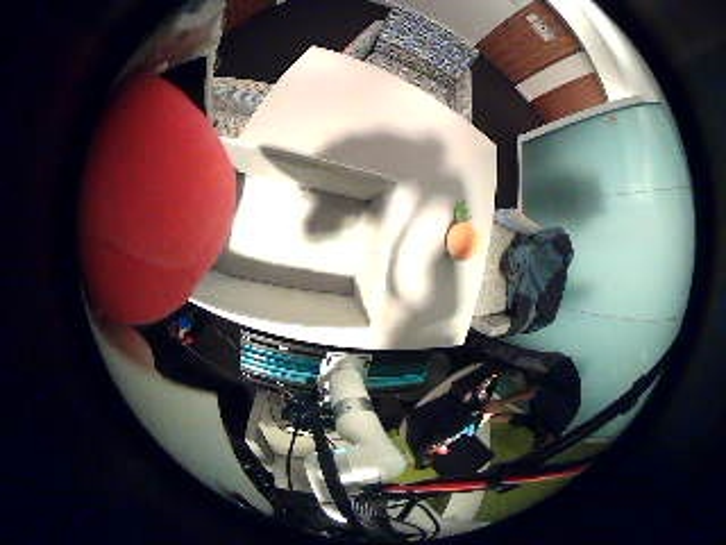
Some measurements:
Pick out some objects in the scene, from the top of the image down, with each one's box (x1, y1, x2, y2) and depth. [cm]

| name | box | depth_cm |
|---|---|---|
| white open box | [216, 150, 392, 325] | 32.9 |
| orange fruit | [445, 202, 479, 261] | 42.6 |

